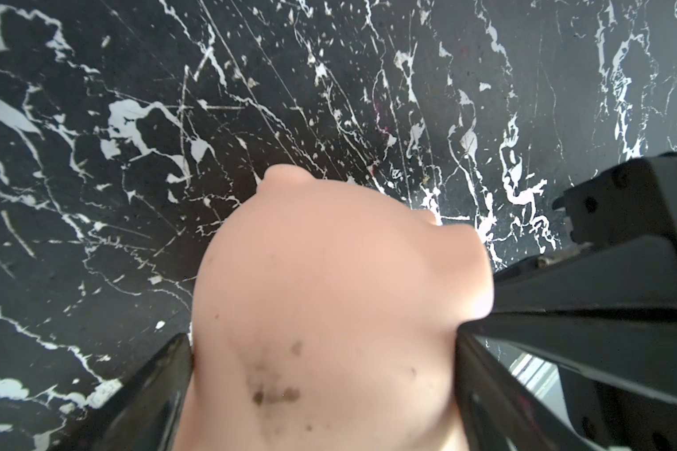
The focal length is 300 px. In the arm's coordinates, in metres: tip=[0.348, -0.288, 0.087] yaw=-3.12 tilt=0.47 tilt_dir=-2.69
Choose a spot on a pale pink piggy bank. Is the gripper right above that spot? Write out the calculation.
Pale pink piggy bank: at (338, 289)
Spot straight below the gripper: (324, 350)
Gap right in the picture ≈ 0.003 m
Gap up in the picture ≈ 0.024 m
Picture right, in the arm's axes = (cos(yaw), sin(yaw)) = (cos(-3.12), sin(-3.12)) = (-1.000, -0.022)
Picture up, in the arm's axes = (-sin(yaw), cos(yaw)) = (0.022, -1.000)
Move = gap right × picture right + gap up × picture up = 0.003 × (-1.000, -0.022) + 0.024 × (0.022, -1.000) = (-0.002, -0.024) m
Target = tip + move = (0.348, -0.288) + (-0.002, -0.024) = (0.346, -0.312) m
Distance to move = √((-0.002)² + (-0.024)²) = 0.024 m
Lined up (within 0.02 m)? 0.024 ≥ 0.02, so no
